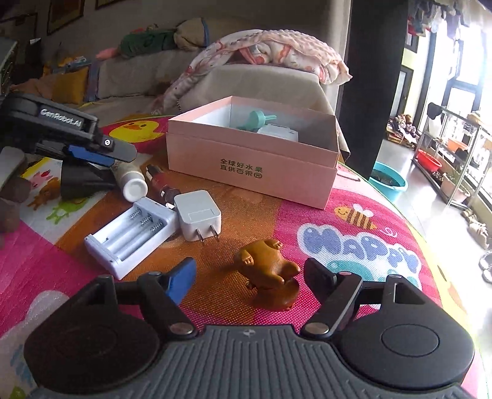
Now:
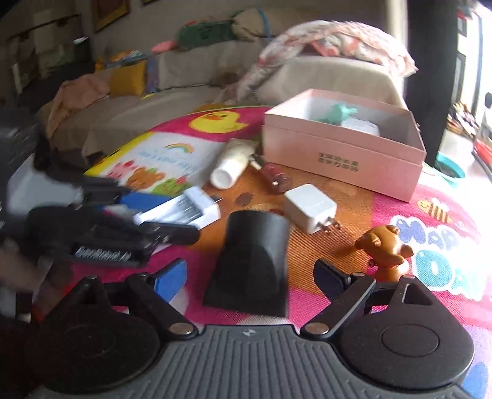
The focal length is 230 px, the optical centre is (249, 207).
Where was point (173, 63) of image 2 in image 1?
[114, 71]
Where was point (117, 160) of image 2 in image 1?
[37, 170]
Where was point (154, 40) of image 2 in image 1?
[100, 47]
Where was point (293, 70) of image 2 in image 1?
[217, 78]
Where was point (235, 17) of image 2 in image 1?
[178, 26]
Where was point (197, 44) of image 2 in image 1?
[138, 52]
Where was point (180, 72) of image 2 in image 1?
[119, 80]
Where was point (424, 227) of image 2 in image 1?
[339, 236]
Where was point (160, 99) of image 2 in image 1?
[96, 108]
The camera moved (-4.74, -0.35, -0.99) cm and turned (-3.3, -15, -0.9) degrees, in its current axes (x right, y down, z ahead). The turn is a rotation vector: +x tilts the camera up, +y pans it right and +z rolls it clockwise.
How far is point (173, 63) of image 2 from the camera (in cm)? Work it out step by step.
In image 1: (114, 71)
Lens distortion: too large to triangulate
Estimated depth ~ 121.4 cm
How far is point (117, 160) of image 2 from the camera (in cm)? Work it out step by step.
In image 1: (37, 170)
Lens distortion: too large to triangulate
Estimated depth ~ 34.5 cm
